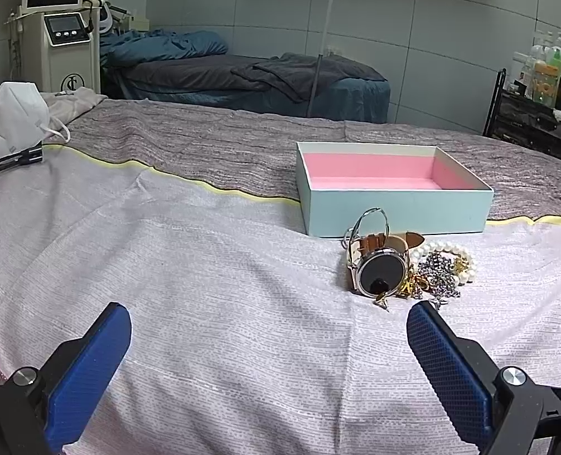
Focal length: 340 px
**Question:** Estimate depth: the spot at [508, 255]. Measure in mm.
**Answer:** Roughly 285 millimeters

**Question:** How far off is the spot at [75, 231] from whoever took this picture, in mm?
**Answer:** Roughly 272 millimeters

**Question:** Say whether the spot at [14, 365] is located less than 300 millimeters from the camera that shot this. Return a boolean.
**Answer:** True

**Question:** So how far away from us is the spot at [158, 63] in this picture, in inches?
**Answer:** Roughly 59.0 inches

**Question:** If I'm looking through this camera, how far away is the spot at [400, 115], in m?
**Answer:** Roughly 1.570 meters

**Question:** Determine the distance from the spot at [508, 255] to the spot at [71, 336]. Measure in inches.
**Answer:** Roughly 14.8 inches

